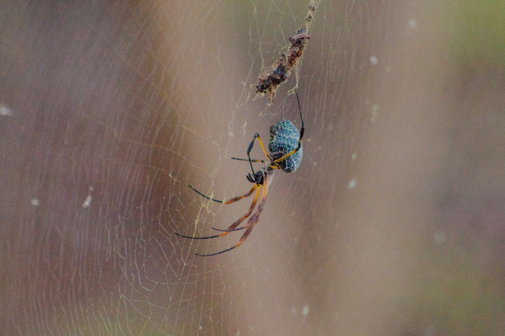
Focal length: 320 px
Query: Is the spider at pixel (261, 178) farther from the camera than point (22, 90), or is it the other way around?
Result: the spider at pixel (261, 178)
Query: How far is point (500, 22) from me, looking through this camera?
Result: about 7.1 in
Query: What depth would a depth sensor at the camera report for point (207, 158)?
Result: about 5.1 in
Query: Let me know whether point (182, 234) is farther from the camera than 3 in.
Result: yes
